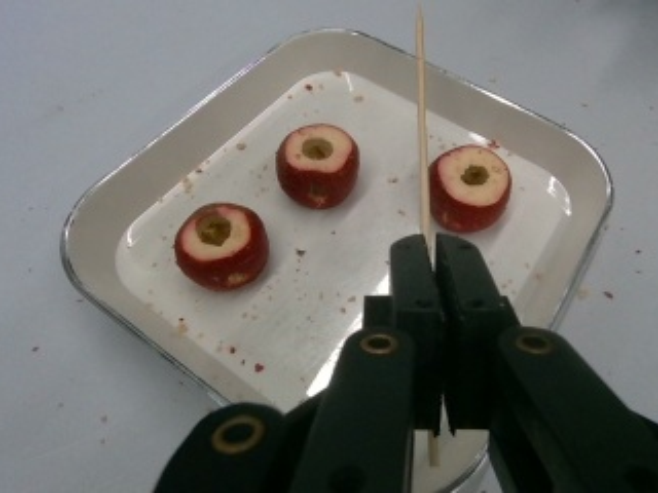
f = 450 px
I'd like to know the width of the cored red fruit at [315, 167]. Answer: ~2.9 centimetres
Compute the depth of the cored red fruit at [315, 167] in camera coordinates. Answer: ~15.3 centimetres
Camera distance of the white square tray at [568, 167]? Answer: ~17.7 centimetres
